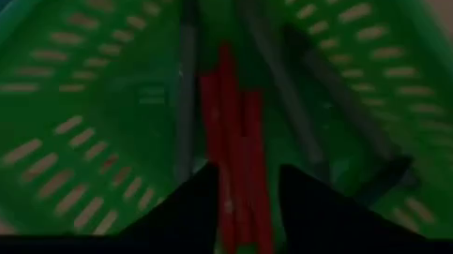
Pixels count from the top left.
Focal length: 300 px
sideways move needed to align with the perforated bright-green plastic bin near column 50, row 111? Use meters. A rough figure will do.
left: 0.07

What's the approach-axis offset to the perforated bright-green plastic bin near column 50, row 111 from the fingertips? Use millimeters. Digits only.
7

